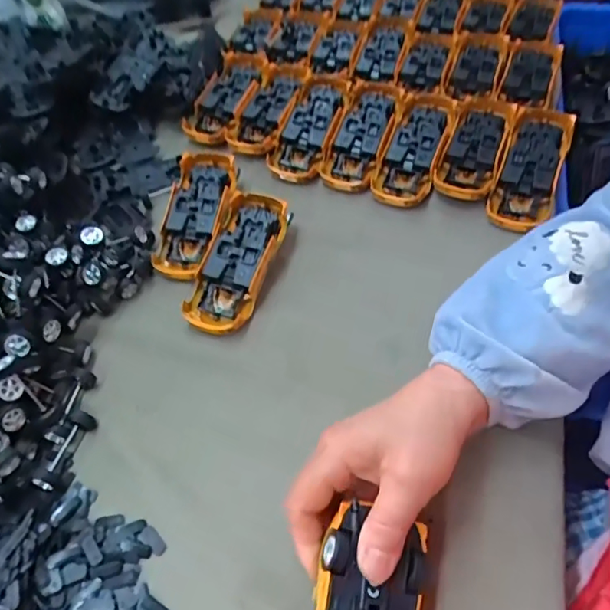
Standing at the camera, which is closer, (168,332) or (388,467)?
(388,467)

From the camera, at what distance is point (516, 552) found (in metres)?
0.310

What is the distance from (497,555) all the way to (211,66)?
57.6cm

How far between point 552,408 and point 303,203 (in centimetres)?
29.4

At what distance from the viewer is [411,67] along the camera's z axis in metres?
0.591

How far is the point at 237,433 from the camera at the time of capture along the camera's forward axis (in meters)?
0.370

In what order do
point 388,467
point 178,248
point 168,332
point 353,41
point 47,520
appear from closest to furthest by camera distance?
point 388,467 → point 47,520 → point 168,332 → point 178,248 → point 353,41

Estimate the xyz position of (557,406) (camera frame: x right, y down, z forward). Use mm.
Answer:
(150, 60, 314)

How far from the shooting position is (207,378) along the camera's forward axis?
40.1 centimetres

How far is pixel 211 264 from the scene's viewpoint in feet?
1.438

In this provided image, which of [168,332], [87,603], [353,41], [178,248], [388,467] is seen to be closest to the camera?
[388,467]

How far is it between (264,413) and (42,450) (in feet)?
0.518

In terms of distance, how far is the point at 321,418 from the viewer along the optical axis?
0.376 meters

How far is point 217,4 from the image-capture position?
2.511ft

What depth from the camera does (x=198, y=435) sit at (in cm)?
37.2

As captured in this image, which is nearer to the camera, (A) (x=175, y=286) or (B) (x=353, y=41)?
(A) (x=175, y=286)

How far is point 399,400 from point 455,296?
0.251 ft

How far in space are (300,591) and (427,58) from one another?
549 mm

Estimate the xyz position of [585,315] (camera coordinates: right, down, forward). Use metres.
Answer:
(0.167, 0.006, 0.316)

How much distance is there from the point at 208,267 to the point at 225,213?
0.199 ft

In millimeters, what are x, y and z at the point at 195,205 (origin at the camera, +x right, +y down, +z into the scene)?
(-100, -90, 481)

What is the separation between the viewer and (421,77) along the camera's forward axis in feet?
1.924
